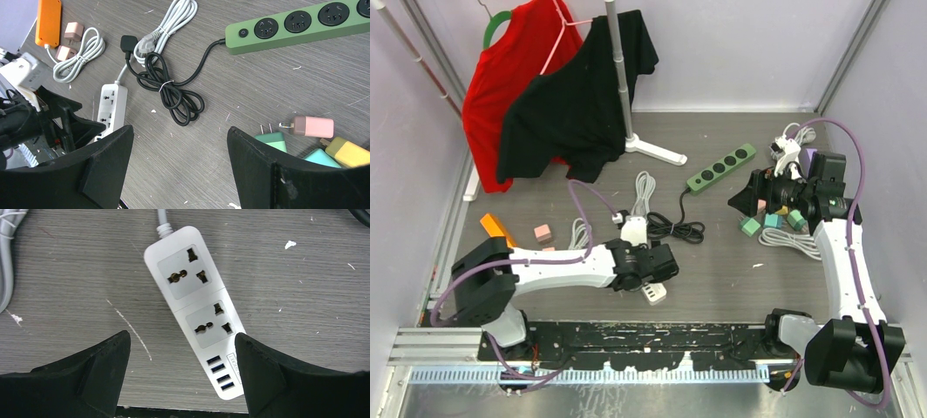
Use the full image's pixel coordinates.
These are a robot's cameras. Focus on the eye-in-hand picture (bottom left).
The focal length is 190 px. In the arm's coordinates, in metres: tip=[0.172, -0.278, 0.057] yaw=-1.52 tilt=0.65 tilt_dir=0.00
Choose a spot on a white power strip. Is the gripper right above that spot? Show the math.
White power strip: at (196, 304)
Spot straight below the gripper: (181, 332)
Offset right in the image ~ 0.013 m
Offset up in the image ~ 0.024 m
Image right, in the arm's axes = (cos(yaw), sin(yaw)) = (cos(-1.52), sin(-1.52)) = (0.051, -0.999)
Image up, in the arm's axes = (-sin(yaw), cos(yaw)) = (0.999, 0.051)
Move = offset right * image right + offset up * image up = 0.013 * (0.051, -0.999) + 0.024 * (0.999, 0.051) = (0.025, -0.012) m
Target = tip + move = (0.172, -0.278) + (0.025, -0.012) = (0.197, -0.290) m
Length of the move = sqrt(0.025**2 + (-0.012)**2) = 0.028 m
Lined up (within 0.02 m)? 0.028 >= 0.02, so no
